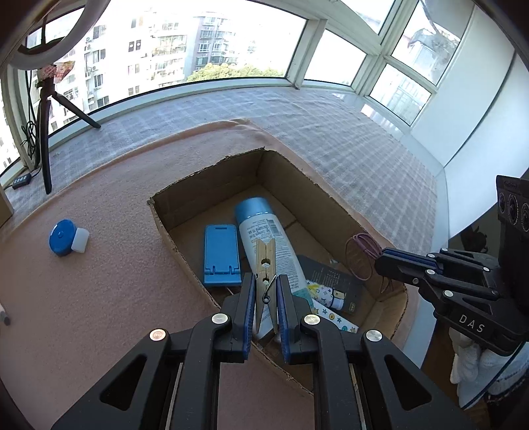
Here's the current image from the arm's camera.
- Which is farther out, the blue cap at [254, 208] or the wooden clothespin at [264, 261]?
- The blue cap.
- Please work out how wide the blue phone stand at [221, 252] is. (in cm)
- About 3.7 cm.
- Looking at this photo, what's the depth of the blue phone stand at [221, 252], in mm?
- About 210 mm.
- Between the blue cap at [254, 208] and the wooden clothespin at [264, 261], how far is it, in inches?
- About 4.2 in.
